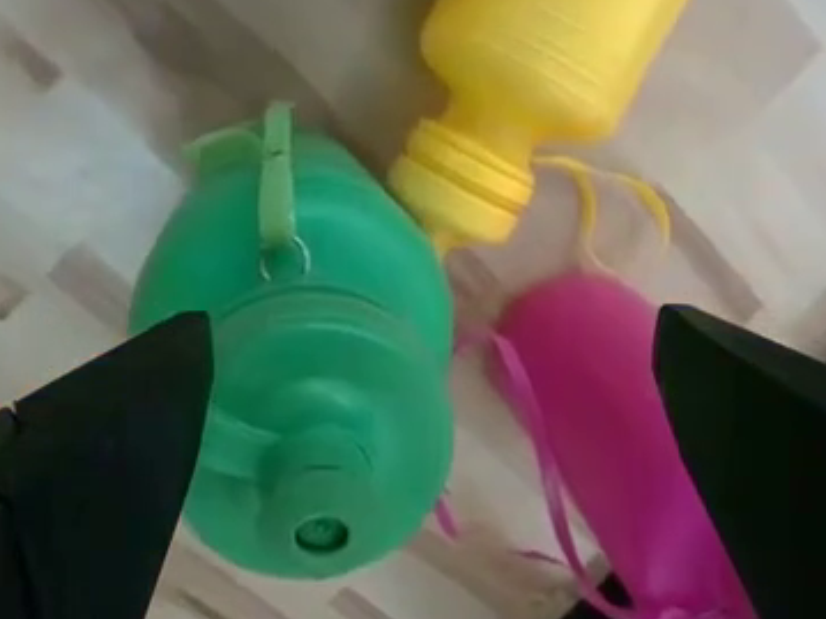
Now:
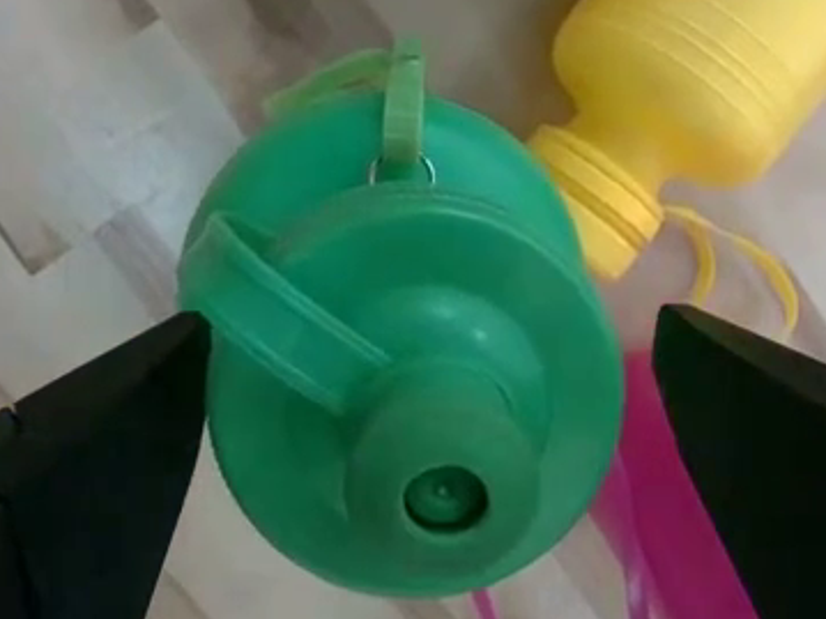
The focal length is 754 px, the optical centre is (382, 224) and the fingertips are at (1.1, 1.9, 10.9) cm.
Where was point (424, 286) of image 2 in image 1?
[303, 378]
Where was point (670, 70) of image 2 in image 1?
[514, 69]
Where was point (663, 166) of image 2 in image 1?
[527, 141]
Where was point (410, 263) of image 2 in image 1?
[293, 365]
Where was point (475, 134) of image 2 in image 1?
[346, 197]
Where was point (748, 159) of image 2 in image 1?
[595, 125]
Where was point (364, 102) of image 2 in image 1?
[250, 180]
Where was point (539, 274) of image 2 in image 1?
[383, 360]
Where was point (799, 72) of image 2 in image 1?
[621, 51]
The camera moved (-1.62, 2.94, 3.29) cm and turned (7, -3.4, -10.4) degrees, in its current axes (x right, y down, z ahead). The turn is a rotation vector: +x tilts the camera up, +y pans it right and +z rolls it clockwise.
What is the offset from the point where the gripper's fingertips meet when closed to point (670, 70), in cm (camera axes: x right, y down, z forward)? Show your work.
Same point in image 1: (514, 69)
Lens distortion: small
Without the rotation = (514, 69) rotated by (-7, 3.4, 10.4) degrees = (576, 191)
Disparity in y = 191 - 70 = 121 px
Pixels from centre = 191 - 224 = -33 px
Depth = (focal length · move down - pixels from centre · move ahead) / disparity = (754 · 2.94 - (-33) · 3.29) / 121 = (2216.76 - (-108.57)) / 121 = 2325.33 / 121 = 19.2 cm
Right of the camera = (x - centre x) · depth / focal length = (670 - 382) · 19.2 / 754 = 7.3 cm
Down from the camera = (y - centre y) · depth / focal length = (70 - 224) · 19.2 / 754 = -3.9 cm
From the fingertips = (right, down, depth) - fingertips = (7.3, -3.9, 19.2) - (1.1, 1.9, 10.9) = (6.2, -5.8, 8.3) cm
Would closing now pinch that exact spot? no
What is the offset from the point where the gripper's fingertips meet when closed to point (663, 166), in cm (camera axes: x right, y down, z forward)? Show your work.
Same point in image 1: (527, 141)
Lens distortion: small
Without the rotation = (527, 141) rotated by (-7, 3.4, 10.4) degrees = (578, 264)
Disparity in y = 264 - 166 = 98 px
Pixels from centre = 264 - 224 = 40 px
Depth = (focal length · move down - pixels from centre · move ahead) / disparity = (754 · 2.94 - 40 · 3.29) / 98 = (2216.76 - 131.6) / 98 = 2085.16 / 98 = 21.3 cm
Right of the camera = (x - centre x) · depth / focal length = (663 - 382) · 21.3 / 754 = 7.9 cm
Down from the camera = (y - centre y) · depth / focal length = (166 - 224) · 21.3 / 754 = -1.6 cm
From the fingertips = (right, down, depth) - fingertips = (7.9, -1.6, 21.3) - (1.1, 1.9, 10.9) = (6.8, -3.5, 10.4) cm
Would closing now pinch that exact spot? no
